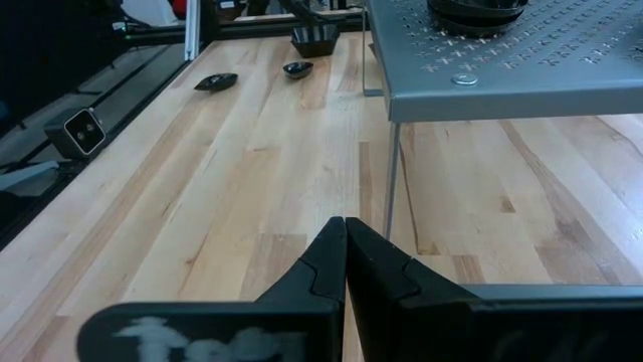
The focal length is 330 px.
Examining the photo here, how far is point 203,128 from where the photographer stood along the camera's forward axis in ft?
1.403

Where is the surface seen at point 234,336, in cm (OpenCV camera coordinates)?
(-0.9, 1.6, 3.3)

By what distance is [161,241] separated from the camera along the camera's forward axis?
0.284 meters

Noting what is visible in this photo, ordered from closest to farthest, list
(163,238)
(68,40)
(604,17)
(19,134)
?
1. (604,17)
2. (163,238)
3. (19,134)
4. (68,40)

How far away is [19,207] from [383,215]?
36.9cm

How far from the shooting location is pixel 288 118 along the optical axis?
1.408 feet

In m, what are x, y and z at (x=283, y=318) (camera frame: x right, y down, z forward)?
(-0.004, 0.014, 0.033)

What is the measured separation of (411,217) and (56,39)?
3636 mm

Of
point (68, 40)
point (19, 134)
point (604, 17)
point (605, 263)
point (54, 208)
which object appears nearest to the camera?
point (604, 17)

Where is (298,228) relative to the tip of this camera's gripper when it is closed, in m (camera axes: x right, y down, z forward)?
(-0.028, 0.023, 0.173)

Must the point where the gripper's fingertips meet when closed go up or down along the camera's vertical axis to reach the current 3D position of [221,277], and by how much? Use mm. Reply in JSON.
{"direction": "down", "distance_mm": 56}

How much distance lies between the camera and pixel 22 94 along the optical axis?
2.519m

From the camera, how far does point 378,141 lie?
0.371 m

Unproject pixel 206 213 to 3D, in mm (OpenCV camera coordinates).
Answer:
(-106, 31, 306)

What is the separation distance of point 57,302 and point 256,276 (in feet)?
0.501

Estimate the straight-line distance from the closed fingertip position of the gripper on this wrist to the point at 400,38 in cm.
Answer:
11.2

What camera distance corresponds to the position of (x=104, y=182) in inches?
14.00

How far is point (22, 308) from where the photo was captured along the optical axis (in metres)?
0.244

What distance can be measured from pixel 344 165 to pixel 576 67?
0.230 metres

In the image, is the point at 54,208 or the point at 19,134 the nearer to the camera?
the point at 54,208

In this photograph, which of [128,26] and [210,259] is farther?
[128,26]

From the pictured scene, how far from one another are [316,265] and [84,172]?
407mm

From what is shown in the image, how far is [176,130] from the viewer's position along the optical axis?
0.432m

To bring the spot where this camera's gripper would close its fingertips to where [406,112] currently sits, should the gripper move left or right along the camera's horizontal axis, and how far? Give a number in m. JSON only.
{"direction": "right", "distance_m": 0.021}

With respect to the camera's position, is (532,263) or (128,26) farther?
(128,26)

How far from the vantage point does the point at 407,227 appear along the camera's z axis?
27.3 cm

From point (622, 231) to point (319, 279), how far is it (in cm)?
30.0
